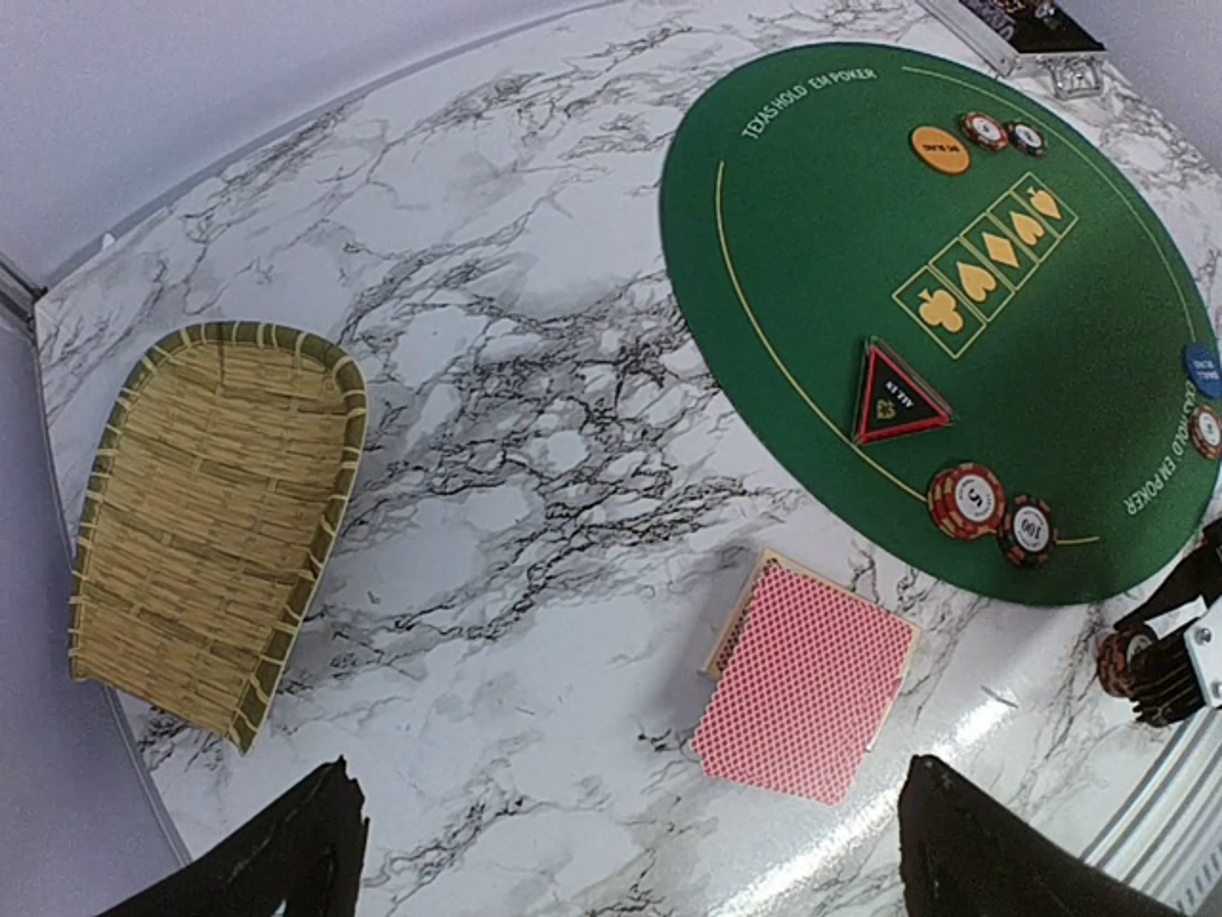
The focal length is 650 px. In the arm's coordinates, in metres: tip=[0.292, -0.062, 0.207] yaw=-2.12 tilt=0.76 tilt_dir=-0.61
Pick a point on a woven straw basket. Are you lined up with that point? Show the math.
Woven straw basket: at (210, 516)
Where the gripper would land if lowered straight down: (606, 727)
Offset right in the image ≈ -0.213 m
Offset up in the image ≈ 0.097 m
Image right, in the arm's axes = (cos(yaw), sin(yaw)) = (cos(-2.12), sin(-2.12)) = (-0.522, -0.853)
Image up, in the arm's axes = (-sin(yaw), cos(yaw)) = (0.853, -0.522)
Move = offset right * image right + offset up * image up = -0.213 * (-0.522, -0.853) + 0.097 * (0.853, -0.522) = (0.194, 0.131) m
Goal = tip + move = (0.292, -0.062) + (0.194, 0.131) = (0.486, 0.069) m
Distance to move = sqrt(0.194^2 + 0.131^2) = 0.234 m
Lined up (within 0.02 m)? 0.234 >= 0.02, so no
